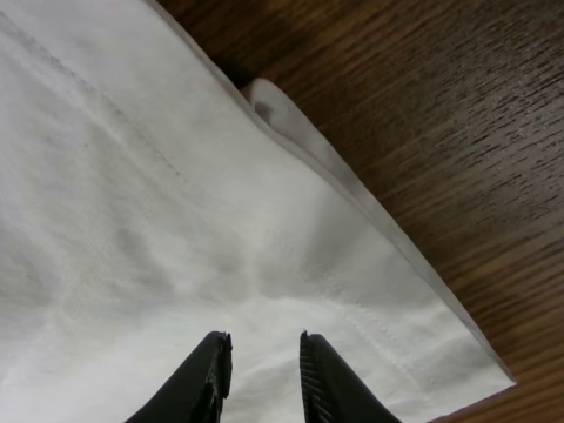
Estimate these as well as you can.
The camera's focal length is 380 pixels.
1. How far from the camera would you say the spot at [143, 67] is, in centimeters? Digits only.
8.4
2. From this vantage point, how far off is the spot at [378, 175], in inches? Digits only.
4.1
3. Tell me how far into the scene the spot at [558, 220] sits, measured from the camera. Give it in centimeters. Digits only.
11.4
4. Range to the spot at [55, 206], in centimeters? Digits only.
10.1
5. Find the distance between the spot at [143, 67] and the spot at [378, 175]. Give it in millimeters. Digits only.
65
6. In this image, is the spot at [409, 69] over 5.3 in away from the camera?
no
